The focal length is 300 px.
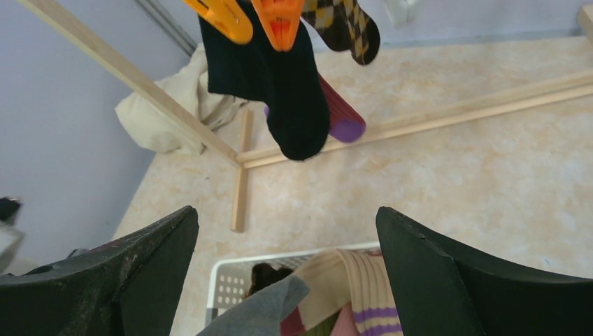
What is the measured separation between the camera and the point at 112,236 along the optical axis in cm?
74.7

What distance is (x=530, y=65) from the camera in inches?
18.10

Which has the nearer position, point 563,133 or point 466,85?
point 563,133

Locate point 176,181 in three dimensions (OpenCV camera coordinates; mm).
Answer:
(-275, 27, 691)

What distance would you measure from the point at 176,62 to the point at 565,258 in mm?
911

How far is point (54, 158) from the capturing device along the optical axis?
62.6 centimetres

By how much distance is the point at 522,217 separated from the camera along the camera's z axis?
1.250ft

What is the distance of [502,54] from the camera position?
0.487 meters

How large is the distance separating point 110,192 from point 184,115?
1.337 feet

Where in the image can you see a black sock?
[283, 84]

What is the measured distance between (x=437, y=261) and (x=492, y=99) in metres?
0.452

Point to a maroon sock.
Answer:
[341, 115]

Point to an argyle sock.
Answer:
[347,26]

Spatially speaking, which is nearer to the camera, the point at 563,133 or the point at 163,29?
the point at 563,133

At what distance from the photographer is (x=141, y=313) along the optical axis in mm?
92

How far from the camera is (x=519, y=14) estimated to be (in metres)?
0.484

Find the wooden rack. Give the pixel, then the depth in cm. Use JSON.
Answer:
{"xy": [448, 112], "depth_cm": 46.6}

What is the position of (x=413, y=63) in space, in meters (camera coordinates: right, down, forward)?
(0.215, -0.196, 0.554)

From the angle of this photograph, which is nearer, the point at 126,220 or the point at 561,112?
the point at 561,112

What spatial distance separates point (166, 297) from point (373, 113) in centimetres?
49.4

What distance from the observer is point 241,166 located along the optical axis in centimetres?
59.6
